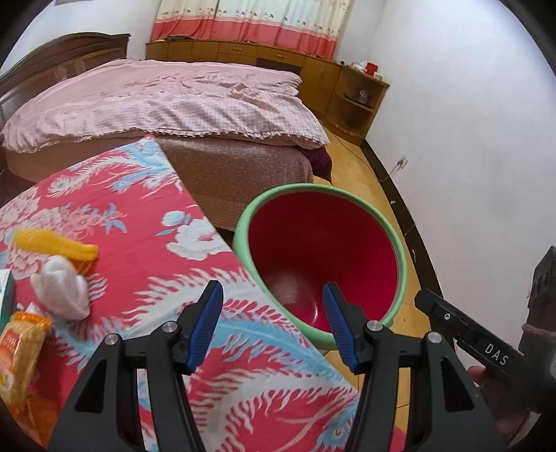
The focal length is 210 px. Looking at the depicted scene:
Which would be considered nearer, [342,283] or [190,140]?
[342,283]

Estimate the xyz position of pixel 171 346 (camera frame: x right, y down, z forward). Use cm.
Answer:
(-3.9, 4.4, 6.5)

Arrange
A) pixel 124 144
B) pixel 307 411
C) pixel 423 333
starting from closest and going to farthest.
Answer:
pixel 307 411
pixel 124 144
pixel 423 333

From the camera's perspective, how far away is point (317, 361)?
0.477ft

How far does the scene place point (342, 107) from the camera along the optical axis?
206.9 centimetres

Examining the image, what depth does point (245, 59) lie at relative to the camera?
2.055m

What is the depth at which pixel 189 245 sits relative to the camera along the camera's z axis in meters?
0.194

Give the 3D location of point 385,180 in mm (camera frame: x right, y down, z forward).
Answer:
(901, -411, 1560)

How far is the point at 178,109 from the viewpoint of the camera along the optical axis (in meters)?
0.548

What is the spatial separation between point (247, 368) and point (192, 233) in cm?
13.6

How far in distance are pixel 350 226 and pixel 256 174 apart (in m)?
0.334

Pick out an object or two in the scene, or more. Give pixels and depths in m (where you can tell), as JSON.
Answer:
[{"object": "white wall", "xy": [469, 139]}, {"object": "pink cover", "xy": [167, 104], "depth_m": 0.540}, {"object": "white crumpled tissue", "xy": [59, 289]}, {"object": "orange packet", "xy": [21, 355]}, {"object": "red floral tablecloth", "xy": [139, 226], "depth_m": 0.193}]

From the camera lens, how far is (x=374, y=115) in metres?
1.820

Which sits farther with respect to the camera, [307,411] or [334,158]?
[334,158]

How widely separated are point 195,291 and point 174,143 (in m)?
0.522

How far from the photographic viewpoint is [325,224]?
14.62 inches

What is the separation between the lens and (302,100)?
7.749 feet

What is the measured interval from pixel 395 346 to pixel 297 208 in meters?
0.296
